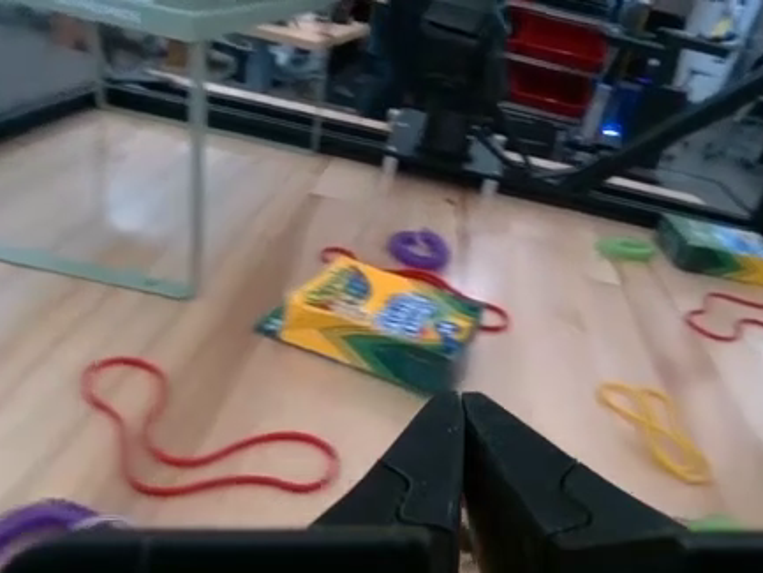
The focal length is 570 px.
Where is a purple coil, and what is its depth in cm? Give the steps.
Location: (418, 247)
Edges: (390, 250), (448, 250)
Size in the image = 448 - 390 = 58 px
True size ≈ 4.7 cm
Depth = focal length · true size / size in the image = 570 · 4.7 / 58 = 46.2 cm
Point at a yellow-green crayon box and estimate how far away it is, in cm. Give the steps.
Location: (388, 325)
Edges: (297, 291), (463, 353)
Size in the image = √((463 - 297)² + (353 - 291)²) = 177 px
True size ≈ 9.8 cm
Depth = focal length · true size / size in the image = 570 · 9.8 / 177 = 31.6 cm
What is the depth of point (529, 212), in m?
0.58
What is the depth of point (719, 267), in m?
0.53
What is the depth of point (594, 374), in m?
0.35
